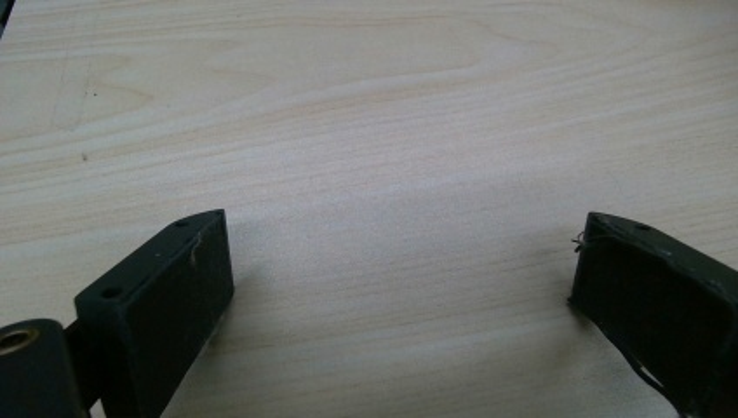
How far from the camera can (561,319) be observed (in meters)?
0.102

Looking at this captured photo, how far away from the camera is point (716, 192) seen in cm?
11.9

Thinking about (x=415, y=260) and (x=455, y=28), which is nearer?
(x=415, y=260)

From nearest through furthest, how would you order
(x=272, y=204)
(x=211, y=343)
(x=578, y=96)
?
(x=211, y=343) → (x=272, y=204) → (x=578, y=96)

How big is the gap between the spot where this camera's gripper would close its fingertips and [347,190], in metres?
0.022

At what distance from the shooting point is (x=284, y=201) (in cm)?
11.6

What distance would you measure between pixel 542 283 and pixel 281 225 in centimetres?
7.7

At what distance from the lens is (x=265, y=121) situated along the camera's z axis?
13.0 centimetres

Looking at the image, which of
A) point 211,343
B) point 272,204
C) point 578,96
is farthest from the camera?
point 578,96

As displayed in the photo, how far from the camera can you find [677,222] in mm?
114

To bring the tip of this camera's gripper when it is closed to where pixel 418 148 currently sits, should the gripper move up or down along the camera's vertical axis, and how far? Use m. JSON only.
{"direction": "up", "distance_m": 0.027}

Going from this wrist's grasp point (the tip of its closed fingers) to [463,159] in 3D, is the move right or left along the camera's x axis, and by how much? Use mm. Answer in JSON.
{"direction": "right", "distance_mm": 21}

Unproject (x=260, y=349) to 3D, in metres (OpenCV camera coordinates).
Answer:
(-0.029, 0.037, 0.099)

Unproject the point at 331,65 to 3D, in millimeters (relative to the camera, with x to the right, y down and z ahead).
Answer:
(-14, -55, 143)

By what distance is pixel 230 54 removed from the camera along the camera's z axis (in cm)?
14.6

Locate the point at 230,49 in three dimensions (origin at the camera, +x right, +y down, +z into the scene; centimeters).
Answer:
(-5.4, -6.3, 14.8)

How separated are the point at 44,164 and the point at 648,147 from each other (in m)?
0.201

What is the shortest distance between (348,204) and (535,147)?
0.214ft

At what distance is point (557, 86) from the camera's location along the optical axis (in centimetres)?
13.9

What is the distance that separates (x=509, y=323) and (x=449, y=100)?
3.06 inches

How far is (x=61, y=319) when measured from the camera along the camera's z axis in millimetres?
103

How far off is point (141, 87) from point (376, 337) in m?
0.122

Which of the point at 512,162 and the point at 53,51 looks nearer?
the point at 512,162

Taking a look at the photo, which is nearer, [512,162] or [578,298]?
[578,298]

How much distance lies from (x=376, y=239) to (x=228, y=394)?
0.183ft

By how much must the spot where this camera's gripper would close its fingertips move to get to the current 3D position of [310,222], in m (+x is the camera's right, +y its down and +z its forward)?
(-0.027, -0.004, 0.000)

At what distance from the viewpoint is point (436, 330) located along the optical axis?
3.97 inches
